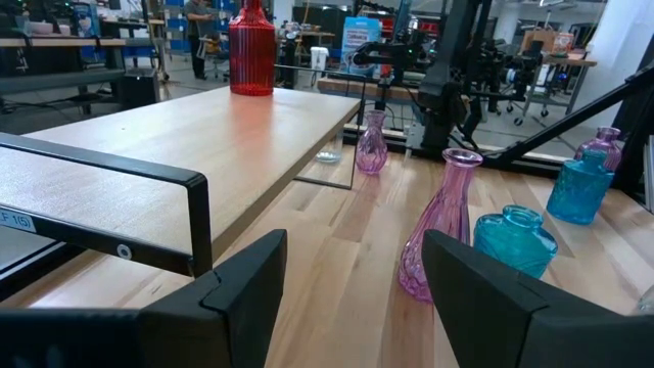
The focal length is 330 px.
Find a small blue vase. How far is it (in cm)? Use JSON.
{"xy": [512, 238], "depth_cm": 28.8}
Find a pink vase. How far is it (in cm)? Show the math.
Pixel: (444, 218)
Endpoints: (421, 216), (469, 235)
Size in pixels = sqrt((469 - 421)^2 + (235 - 216)^2) = 52 px
True size: about 4.6 cm
Depth = focal length * true size / size in pixels = 330 * 4.6 / 52 = 29.2 cm
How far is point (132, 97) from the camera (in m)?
3.19
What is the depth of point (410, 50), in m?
1.75
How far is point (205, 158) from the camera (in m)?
0.23
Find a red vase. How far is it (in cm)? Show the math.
Pixel: (250, 29)
Endpoints: (230, 48), (274, 48)
Size in pixels = 274 - 230 = 44 px
True size: about 5.6 cm
Depth = focal length * true size / size in pixels = 330 * 5.6 / 44 = 42.0 cm
